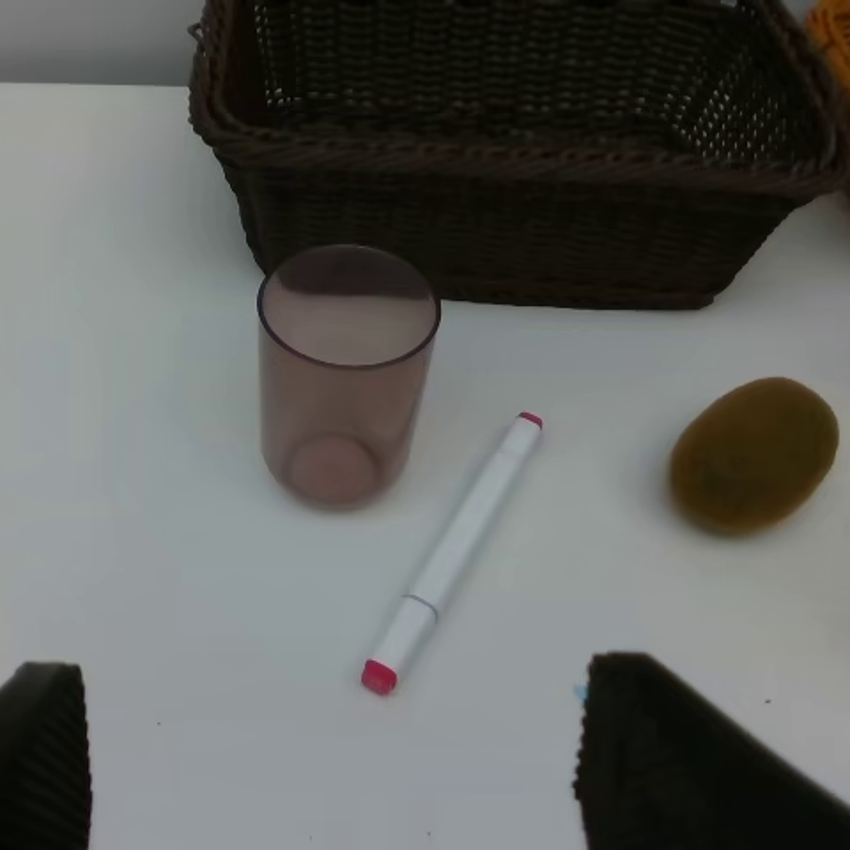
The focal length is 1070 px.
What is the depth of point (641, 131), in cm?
66.5
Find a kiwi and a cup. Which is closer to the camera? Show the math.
Kiwi: at (755, 454), depth ≈ 45.9 cm
Cup: at (344, 376), depth ≈ 39.6 cm
Depths: 39.6 < 45.9
Closer: cup
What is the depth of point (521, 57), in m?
0.65
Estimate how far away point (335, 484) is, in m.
0.46
